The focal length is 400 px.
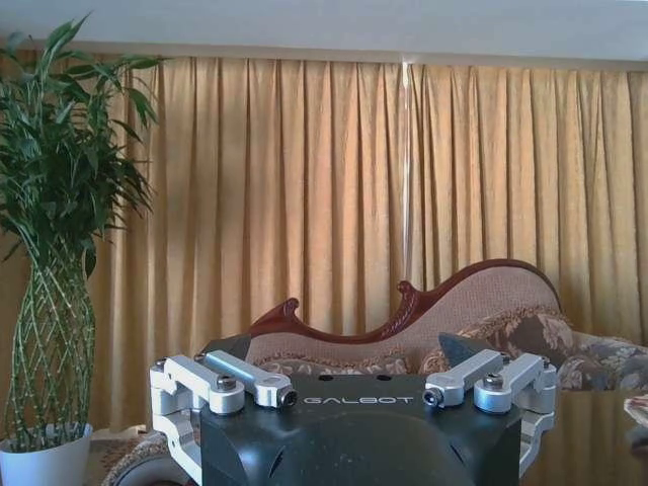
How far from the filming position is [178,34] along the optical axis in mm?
2134

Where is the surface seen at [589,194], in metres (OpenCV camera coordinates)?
(1.780, -0.360, 2.664)

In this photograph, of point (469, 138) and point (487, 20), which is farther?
point (469, 138)

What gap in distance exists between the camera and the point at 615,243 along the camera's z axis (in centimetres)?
265.9

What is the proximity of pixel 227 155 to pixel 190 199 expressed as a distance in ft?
1.164

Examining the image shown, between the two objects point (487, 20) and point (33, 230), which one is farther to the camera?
point (487, 20)

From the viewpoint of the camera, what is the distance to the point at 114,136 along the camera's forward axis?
6.950ft

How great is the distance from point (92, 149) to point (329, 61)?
1571 millimetres

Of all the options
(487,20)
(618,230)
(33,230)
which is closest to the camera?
(33,230)

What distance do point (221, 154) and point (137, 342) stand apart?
1.247 metres

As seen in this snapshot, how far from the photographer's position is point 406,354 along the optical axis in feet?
6.025

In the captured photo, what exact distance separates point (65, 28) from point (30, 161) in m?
0.549

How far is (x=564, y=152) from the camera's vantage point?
2.670 metres

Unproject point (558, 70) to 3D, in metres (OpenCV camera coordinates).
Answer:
(1.584, -1.211, 2.688)

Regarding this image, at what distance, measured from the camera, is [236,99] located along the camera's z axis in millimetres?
2484

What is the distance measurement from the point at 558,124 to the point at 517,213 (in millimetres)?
681

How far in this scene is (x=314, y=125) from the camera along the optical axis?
2513mm

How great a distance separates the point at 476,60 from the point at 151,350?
2.720 meters

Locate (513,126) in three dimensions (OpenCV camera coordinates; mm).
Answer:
(1258, -817, 2648)

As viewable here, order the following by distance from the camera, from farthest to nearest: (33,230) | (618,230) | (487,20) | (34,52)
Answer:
(618,230) > (34,52) > (487,20) > (33,230)

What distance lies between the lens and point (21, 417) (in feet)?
5.348

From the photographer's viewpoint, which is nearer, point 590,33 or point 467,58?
point 590,33

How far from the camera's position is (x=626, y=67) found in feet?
8.682
